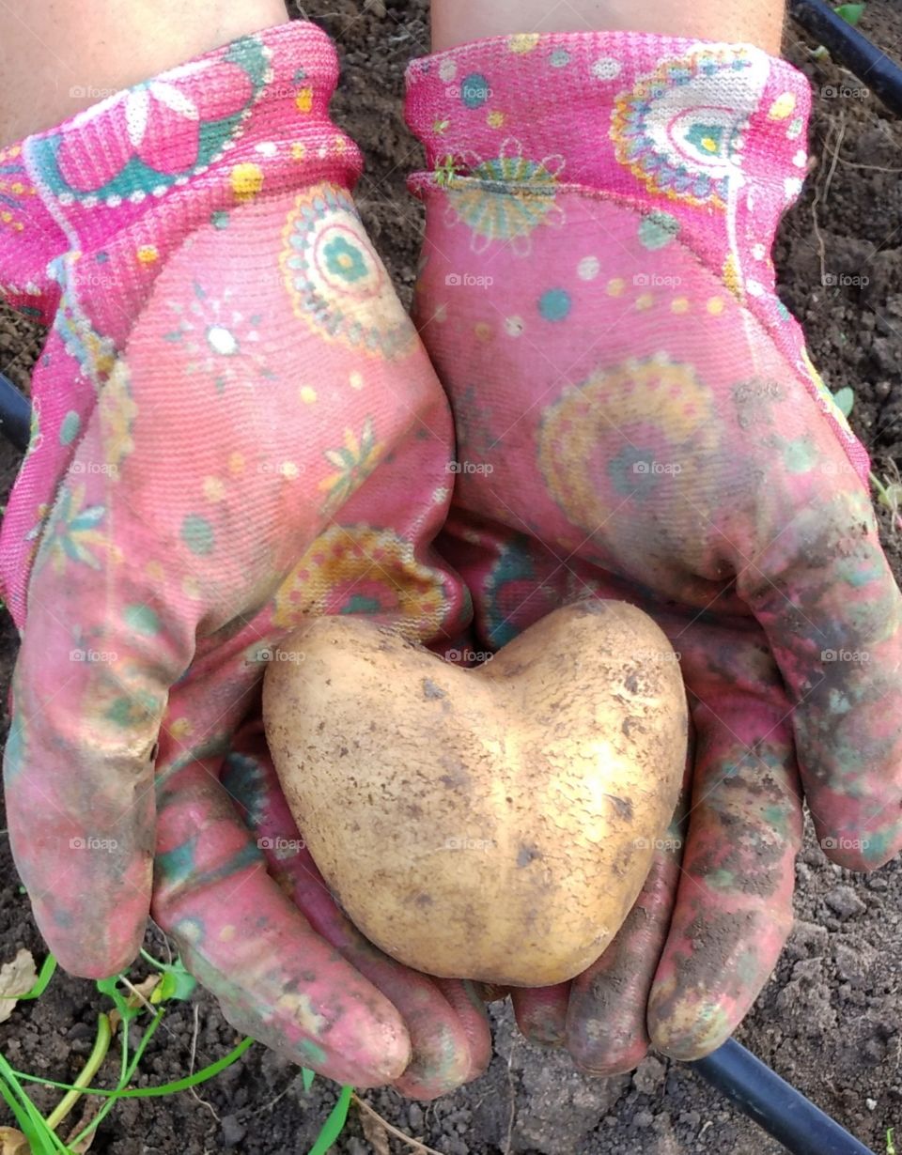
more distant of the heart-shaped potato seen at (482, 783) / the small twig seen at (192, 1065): The small twig.
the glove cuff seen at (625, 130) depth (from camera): 15.5 in.
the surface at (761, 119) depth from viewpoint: 15.5 in.
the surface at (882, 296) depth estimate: 22.0 in.
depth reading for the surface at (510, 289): 15.7 in.
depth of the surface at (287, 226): 15.1 in.
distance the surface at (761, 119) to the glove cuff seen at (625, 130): 1.3 in.
